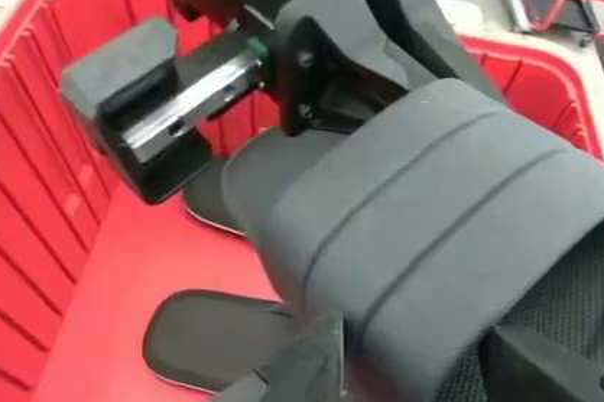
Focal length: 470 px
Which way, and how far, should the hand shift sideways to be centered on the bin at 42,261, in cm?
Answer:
Left 25.6 centimetres
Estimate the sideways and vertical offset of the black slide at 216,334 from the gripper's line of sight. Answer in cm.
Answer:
Left 14.1 centimetres and down 15.6 centimetres
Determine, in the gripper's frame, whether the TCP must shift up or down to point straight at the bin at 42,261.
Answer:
Down
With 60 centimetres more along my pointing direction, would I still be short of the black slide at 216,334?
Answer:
No
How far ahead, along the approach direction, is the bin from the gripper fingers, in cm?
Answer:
23.1 centimetres
